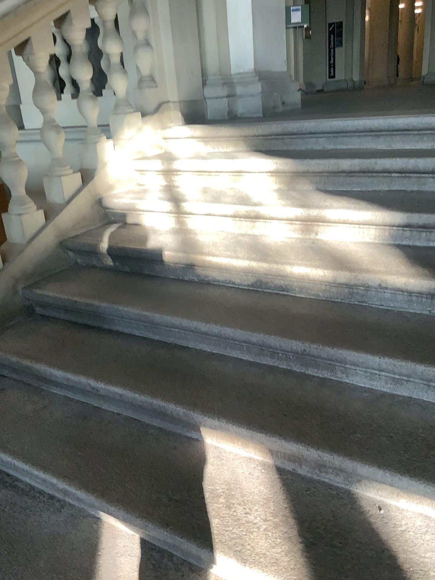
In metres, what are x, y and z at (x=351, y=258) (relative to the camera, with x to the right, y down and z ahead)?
(0.52, -0.10, 1.88)

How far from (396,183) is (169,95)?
5.22ft

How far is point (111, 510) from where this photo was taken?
138cm

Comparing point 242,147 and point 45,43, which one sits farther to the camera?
point 242,147

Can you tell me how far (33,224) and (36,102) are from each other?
0.57m

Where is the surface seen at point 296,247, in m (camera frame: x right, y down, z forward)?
(0.34, -0.15, 2.02)

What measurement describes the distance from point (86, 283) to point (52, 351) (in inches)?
16.0

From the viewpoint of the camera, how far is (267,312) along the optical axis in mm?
1800

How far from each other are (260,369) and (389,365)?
1.48ft

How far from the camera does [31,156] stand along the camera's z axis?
230 cm

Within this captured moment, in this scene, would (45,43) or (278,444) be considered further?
(45,43)

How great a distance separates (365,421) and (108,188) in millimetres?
1941

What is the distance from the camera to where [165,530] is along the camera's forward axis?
4.28 ft

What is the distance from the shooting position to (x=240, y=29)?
3207 millimetres

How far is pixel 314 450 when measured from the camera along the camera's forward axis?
4.37 feet

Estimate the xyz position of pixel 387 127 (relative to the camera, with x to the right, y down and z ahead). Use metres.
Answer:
(0.84, -0.77, 2.38)

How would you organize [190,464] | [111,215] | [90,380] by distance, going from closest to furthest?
1. [190,464]
2. [90,380]
3. [111,215]

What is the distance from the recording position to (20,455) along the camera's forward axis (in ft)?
5.26

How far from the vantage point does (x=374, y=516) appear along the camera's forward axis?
1.25m

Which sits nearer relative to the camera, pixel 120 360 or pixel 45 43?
pixel 120 360

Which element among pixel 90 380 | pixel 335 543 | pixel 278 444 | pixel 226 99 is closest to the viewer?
pixel 335 543

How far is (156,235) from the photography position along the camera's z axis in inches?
92.3

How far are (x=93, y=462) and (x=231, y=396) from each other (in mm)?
481
